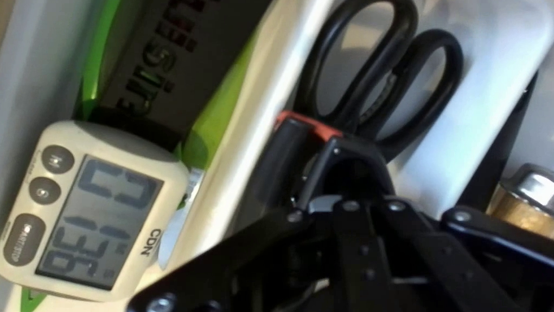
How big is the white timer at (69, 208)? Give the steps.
True size ≈ 6.2 cm
Endpoints: (19, 188), (158, 244)
Size in pixels = √((158 − 19)² + (244 − 188)²) = 150 px
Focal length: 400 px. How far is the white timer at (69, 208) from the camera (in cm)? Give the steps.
Depth = focal length × true size ÷ size in pixels = 400 × 6.2 ÷ 150 = 16.5 cm
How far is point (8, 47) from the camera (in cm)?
14.1
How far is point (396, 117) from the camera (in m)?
0.20
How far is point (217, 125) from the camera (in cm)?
19.1
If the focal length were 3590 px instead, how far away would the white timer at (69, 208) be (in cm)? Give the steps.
Depth = focal length × true size ÷ size in pixels = 3590 × 6.2 ÷ 150 = 148.4 cm
